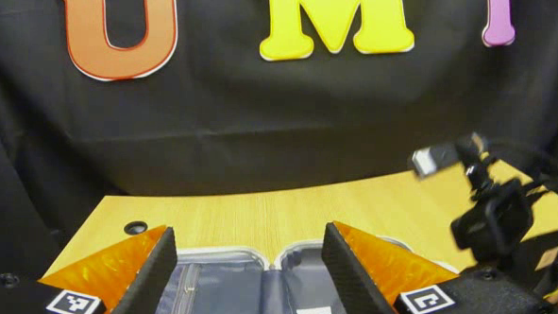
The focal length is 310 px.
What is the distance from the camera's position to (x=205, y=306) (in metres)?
0.35

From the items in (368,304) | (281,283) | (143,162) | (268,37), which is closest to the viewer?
(368,304)

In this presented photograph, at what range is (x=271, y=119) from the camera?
23.26 inches

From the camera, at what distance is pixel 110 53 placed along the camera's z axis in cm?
49.1

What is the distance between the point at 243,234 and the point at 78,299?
0.49 m

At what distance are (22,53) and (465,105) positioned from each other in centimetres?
105.3

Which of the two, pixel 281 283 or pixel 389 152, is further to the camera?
pixel 389 152

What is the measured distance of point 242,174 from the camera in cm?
64.8

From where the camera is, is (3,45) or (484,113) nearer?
(3,45)

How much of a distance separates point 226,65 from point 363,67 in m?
0.27

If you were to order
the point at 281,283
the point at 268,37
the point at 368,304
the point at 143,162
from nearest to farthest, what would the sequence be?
the point at 368,304 → the point at 281,283 → the point at 268,37 → the point at 143,162

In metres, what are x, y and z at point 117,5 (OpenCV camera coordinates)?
(-0.316, -0.323, 0.448)

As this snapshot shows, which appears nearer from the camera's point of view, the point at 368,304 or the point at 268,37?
the point at 368,304

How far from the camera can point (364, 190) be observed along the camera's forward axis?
66.4cm

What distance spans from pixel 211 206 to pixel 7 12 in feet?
2.30

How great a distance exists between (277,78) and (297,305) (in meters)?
0.45

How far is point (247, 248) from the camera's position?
1.414 ft

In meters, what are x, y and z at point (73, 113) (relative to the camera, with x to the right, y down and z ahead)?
(-0.448, -0.089, 0.536)

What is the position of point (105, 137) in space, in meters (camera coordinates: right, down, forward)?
(-0.376, -0.033, 0.572)

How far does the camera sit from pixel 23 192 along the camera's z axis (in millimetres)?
533

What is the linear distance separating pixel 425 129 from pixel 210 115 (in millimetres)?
488

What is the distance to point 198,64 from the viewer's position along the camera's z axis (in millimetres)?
525

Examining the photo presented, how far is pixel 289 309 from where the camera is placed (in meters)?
0.37
